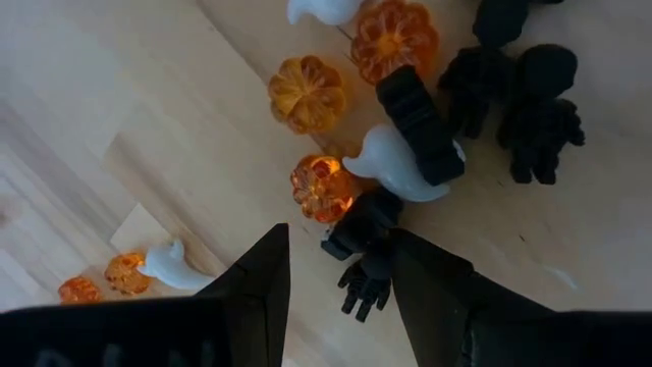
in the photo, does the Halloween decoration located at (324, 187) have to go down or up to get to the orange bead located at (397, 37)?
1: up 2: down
1
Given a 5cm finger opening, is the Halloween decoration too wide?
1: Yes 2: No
2
